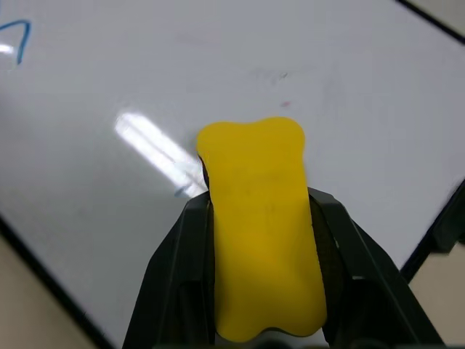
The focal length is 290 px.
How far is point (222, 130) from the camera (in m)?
0.099
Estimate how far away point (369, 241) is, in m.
0.070
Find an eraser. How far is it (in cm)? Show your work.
Pixel: (261, 226)
Opposite edges: (250, 123), (272, 327)
Span in pixels = √((272 − 250)² + (327 − 123)²) = 205 px
Real span ≈ 6.3 cm
Distance = focal length × real span / span in pixels = 290 × 6.3 / 205 = 8.9 cm
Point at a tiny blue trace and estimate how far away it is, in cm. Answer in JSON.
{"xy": [182, 190], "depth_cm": 12.2}
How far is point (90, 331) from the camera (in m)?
0.100
